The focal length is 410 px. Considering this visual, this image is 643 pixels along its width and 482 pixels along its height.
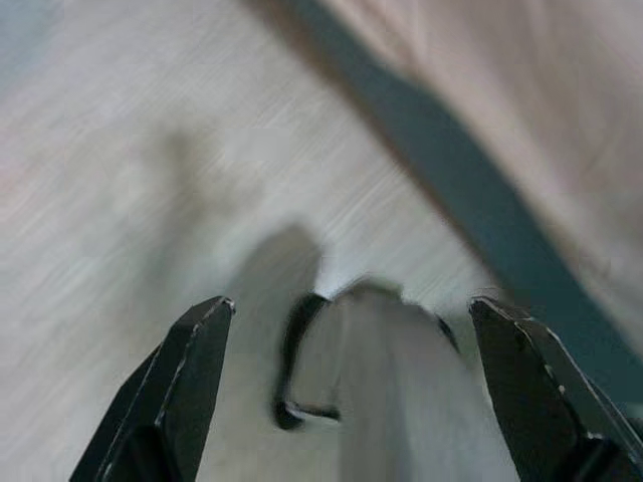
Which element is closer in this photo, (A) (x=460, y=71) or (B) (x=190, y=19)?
(A) (x=460, y=71)

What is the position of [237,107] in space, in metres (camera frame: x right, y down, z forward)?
(-0.124, -0.189, 0.588)

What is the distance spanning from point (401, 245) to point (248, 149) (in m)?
0.264

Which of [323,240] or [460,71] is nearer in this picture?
[460,71]

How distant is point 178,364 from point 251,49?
601 millimetres

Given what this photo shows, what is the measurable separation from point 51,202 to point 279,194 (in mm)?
310

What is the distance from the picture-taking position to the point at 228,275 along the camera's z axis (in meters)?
0.583

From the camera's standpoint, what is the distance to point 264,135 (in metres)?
0.591

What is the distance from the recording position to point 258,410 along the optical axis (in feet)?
1.873

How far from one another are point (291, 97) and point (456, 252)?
0.338m

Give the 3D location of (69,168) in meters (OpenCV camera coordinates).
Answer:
(-0.348, -0.098, 0.558)

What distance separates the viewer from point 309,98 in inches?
23.59

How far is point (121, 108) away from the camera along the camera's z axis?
0.569 metres

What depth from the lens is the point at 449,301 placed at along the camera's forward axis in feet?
2.038

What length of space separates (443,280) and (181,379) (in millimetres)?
582

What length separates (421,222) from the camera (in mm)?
617

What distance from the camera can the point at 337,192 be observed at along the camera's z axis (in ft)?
1.976

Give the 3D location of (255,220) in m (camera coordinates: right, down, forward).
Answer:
(-0.098, -0.027, 0.589)

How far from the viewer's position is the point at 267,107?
0.593 metres

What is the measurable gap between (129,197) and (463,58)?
1.514 ft

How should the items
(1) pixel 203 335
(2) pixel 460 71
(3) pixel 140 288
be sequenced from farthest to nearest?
(3) pixel 140 288, (2) pixel 460 71, (1) pixel 203 335

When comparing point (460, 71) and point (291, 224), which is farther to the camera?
point (291, 224)

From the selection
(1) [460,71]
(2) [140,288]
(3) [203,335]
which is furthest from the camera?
(2) [140,288]
